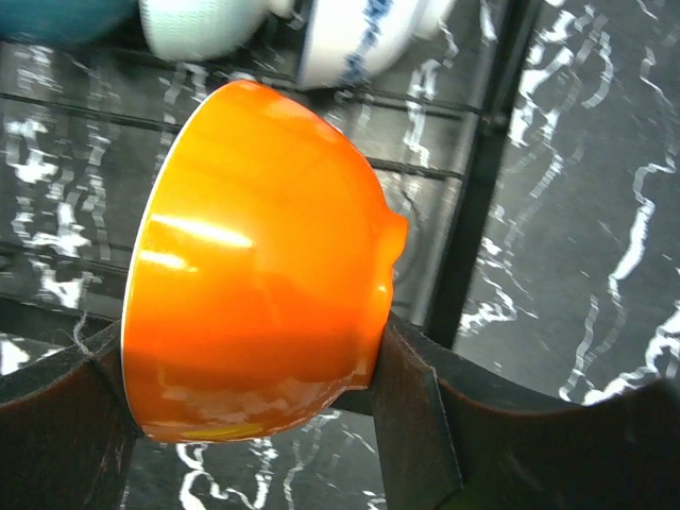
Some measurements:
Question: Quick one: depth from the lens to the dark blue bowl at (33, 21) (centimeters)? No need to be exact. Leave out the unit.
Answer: 20

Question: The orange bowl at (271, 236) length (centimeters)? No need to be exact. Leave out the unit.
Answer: 9

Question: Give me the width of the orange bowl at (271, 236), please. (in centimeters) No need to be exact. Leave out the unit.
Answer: 6

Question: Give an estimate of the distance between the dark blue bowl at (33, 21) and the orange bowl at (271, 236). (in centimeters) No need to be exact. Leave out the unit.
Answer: 18

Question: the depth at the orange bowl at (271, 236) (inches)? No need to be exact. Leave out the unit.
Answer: 4

